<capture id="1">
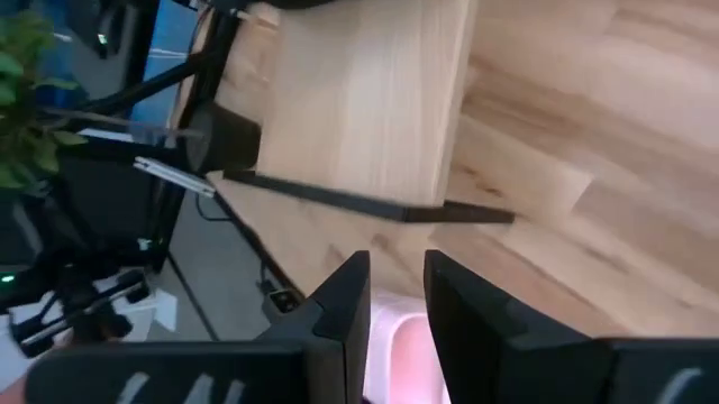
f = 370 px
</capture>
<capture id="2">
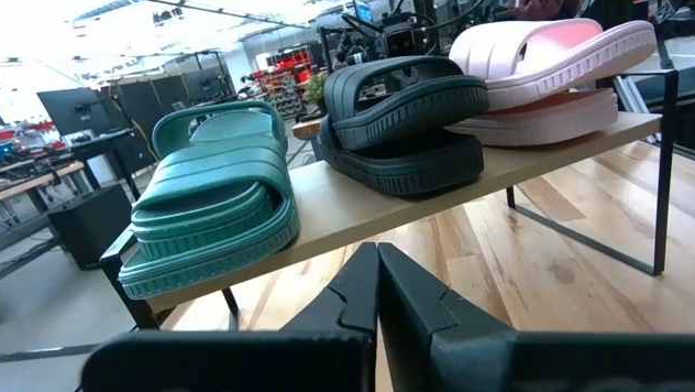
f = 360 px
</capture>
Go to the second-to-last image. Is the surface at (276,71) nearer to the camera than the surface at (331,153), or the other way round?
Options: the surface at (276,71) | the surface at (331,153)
the surface at (331,153)
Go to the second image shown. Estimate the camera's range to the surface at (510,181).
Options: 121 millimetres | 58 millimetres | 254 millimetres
254 millimetres
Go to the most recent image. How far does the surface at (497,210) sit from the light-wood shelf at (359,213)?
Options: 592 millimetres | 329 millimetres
329 millimetres
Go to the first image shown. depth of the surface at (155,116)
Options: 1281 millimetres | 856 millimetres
856 millimetres
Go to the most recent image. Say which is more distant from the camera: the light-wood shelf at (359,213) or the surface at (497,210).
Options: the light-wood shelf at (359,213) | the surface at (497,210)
the surface at (497,210)
